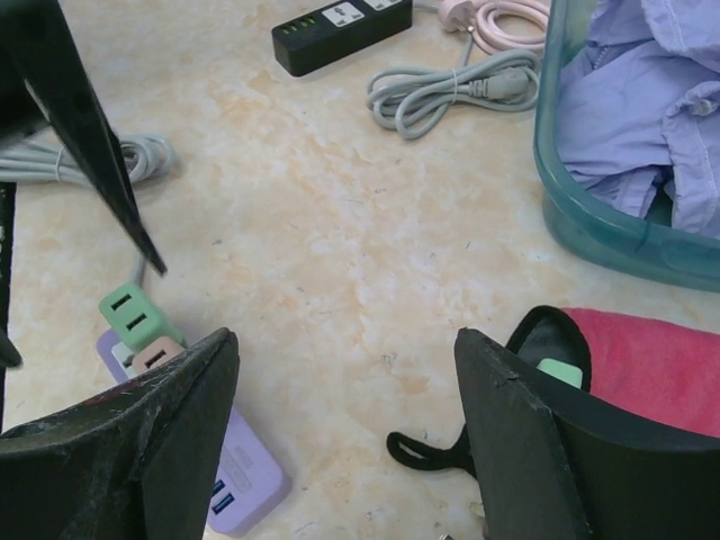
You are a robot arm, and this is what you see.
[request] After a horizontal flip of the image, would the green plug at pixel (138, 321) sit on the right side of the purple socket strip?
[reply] yes
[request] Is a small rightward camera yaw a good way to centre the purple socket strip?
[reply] no
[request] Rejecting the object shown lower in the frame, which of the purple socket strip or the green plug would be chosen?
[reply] the green plug
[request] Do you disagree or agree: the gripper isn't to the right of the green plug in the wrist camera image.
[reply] disagree
